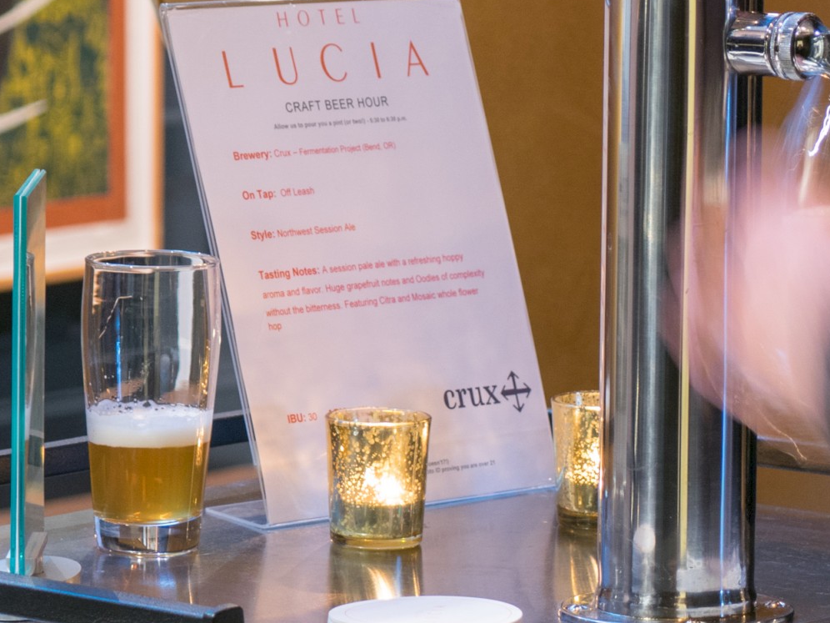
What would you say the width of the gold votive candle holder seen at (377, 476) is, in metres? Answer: 0.049m
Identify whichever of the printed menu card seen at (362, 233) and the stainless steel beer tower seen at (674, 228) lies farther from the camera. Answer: The printed menu card
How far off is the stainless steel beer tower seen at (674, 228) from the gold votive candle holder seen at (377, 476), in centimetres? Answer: 24.2cm
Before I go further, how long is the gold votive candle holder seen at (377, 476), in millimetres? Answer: 70mm
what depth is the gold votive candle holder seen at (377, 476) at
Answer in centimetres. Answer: 161.0cm
